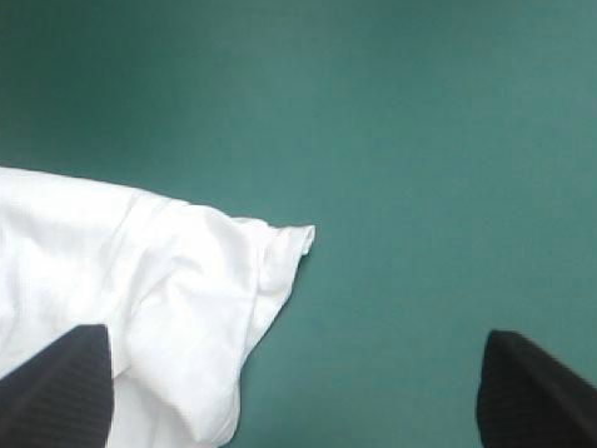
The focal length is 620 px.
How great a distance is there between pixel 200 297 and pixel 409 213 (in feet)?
0.49

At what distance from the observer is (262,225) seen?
1.346ft

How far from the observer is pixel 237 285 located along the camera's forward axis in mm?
393

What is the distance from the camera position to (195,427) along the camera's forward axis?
355 millimetres

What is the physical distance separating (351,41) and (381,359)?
23.3 centimetres

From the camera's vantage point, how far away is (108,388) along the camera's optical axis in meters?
0.12

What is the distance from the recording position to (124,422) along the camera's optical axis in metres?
0.37

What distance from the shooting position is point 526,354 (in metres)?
0.11

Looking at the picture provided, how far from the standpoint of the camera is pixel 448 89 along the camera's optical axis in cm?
44.9

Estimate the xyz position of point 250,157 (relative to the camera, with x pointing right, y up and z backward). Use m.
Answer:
(-0.033, 0.047, -0.429)

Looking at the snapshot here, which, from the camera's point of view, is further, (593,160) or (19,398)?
(593,160)

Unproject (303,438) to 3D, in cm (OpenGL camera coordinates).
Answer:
(0.3, -12.7, -37.0)

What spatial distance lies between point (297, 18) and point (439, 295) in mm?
232

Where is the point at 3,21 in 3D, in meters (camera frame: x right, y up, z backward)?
(-0.221, 0.152, -0.460)

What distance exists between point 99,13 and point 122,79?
6.2cm

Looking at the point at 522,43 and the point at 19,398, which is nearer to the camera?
the point at 19,398

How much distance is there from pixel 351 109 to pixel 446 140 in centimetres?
7.1

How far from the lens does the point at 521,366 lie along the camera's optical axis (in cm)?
10.4

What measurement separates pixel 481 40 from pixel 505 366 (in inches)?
15.77

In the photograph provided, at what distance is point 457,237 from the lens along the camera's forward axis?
0.41 metres
